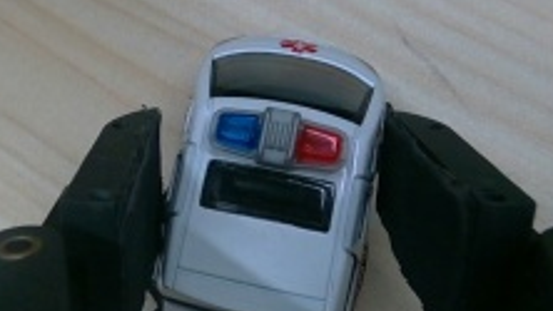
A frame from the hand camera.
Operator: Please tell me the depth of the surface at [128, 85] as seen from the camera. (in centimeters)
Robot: Around 13.0 cm.
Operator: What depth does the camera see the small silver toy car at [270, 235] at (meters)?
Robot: Around 0.083 m.
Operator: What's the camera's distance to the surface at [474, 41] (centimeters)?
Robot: Around 13.5 cm.
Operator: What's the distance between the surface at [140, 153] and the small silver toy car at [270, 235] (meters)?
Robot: Around 0.023 m.
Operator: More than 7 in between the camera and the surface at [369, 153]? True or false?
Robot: False.
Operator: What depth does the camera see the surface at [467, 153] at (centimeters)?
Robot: Around 8.4 cm.
